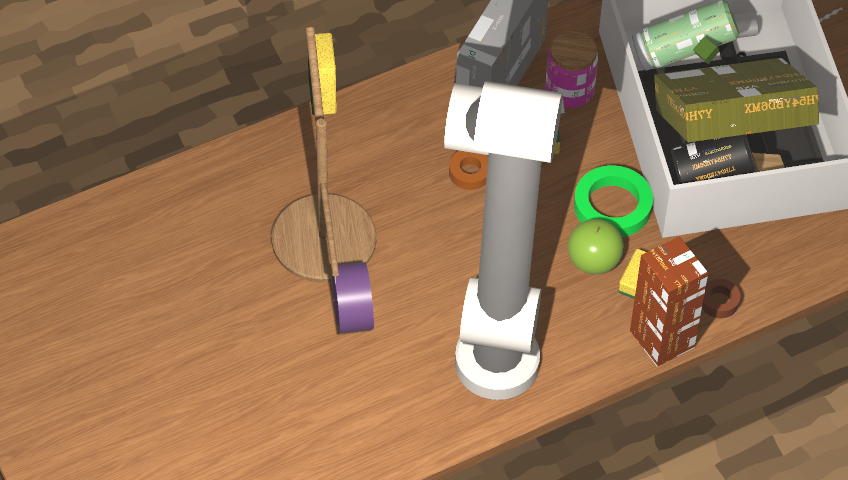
Query: Report the depth value at the surface at (470, 402). [meters] Roughly is fine.
Result: 3.7m.
Query: Report the depth value at the surface at (342, 160). [meters] Roughly is fine.
Result: 3.9m.
Query: Report the depth value at the box @ (736, 99). [meters] Roughly is fine.
Result: 3.8m.
Query: Report the depth value at the jar @ (685, 34). [meters] Roughly is fine.
Result: 4.0m.
Query: Report the depth value at the block @ (706, 50). [meters] Roughly is fine.
Result: 3.9m.
